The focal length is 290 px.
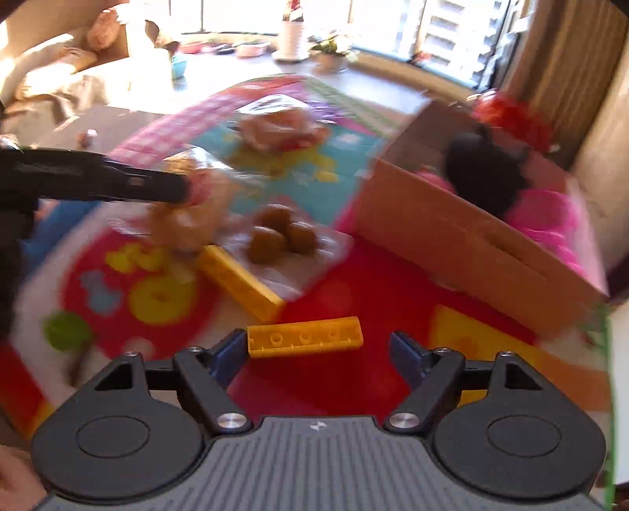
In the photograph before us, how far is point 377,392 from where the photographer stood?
0.156 m

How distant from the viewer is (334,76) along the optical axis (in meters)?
2.076

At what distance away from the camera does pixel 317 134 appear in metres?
0.313

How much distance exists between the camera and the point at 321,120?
33.4 cm

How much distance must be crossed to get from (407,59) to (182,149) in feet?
9.301

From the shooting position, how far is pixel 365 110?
38.1cm

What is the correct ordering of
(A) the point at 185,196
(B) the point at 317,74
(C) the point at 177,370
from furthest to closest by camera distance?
(B) the point at 317,74, (A) the point at 185,196, (C) the point at 177,370

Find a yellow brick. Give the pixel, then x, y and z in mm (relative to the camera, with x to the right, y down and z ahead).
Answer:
(305, 337), at (-8, 35, 152)

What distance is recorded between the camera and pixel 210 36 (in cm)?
255.7

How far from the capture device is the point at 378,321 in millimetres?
183

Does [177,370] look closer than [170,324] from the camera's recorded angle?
Yes

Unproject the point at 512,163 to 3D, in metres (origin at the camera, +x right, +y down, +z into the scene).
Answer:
(0.176, -0.097, 0.214)

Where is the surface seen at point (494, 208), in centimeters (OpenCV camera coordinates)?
(16.1, -5.7, 23.5)

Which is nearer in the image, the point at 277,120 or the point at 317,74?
the point at 277,120

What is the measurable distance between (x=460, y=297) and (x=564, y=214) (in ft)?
0.528

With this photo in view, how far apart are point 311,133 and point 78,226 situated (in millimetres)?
255

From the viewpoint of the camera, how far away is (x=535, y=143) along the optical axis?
0.608 metres

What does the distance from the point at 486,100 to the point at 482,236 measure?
2.605 feet
